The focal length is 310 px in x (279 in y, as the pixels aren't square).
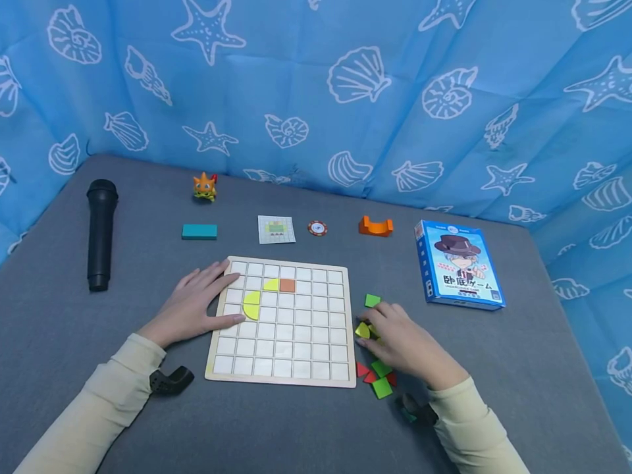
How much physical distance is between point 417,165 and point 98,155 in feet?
2.25

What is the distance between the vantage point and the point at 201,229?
22.33 inches

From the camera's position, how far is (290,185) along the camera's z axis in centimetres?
70.9

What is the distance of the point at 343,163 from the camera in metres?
0.63

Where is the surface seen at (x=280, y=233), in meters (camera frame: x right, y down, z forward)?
(-0.070, -0.009, 0.613)

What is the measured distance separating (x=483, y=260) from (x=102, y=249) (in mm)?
692

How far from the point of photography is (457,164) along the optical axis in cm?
63.1

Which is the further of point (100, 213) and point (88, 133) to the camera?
point (88, 133)

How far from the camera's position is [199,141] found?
60.2 cm

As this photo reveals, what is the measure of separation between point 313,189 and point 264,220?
0.524 ft

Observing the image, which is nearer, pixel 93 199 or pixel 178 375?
pixel 178 375

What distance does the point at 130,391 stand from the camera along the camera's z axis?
1.165 ft

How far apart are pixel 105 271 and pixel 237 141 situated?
351 millimetres

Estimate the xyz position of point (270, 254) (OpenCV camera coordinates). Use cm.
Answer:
(-8.5, 3.7, 58.2)

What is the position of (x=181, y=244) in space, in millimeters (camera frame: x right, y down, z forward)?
(-248, 15, 557)

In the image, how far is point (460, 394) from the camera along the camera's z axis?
1.253 ft

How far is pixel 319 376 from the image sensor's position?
47.1cm

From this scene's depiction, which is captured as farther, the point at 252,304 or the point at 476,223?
the point at 476,223

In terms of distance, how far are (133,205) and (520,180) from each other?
30.06 inches

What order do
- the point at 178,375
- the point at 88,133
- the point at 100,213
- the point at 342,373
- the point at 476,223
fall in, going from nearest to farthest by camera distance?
the point at 178,375, the point at 342,373, the point at 100,213, the point at 88,133, the point at 476,223

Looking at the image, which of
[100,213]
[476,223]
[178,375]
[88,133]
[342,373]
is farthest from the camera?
[476,223]

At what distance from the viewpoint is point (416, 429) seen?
457 mm

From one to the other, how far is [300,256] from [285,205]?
5.72 inches
